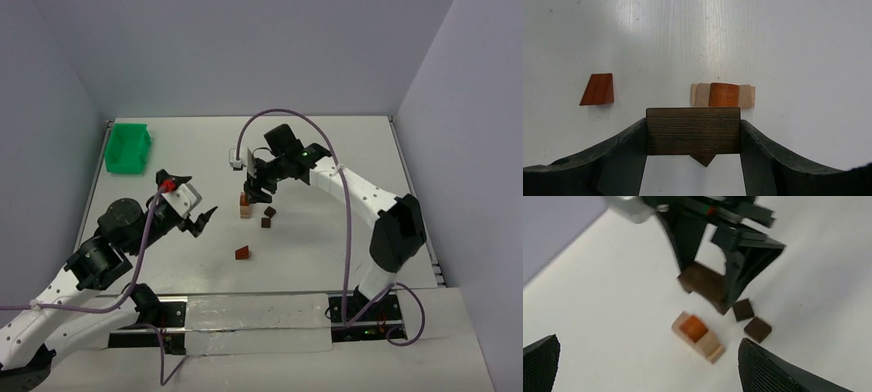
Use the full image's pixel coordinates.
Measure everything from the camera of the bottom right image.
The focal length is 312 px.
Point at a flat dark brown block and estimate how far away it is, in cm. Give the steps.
Pixel: (704, 281)
Endpoints: (701, 295), (716, 272)
Span in pixels = √((716 − 701)² + (295 − 272)²) = 27 px
Physical span ≈ 3.1 cm
Distance from the camera = focal length × physical span / span in pixels = 312 × 3.1 / 27 = 35.8 cm
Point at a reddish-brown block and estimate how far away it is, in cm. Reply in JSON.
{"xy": [692, 326], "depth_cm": 44.6}
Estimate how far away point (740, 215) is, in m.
0.231
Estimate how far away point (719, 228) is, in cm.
23.0
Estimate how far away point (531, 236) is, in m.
0.657
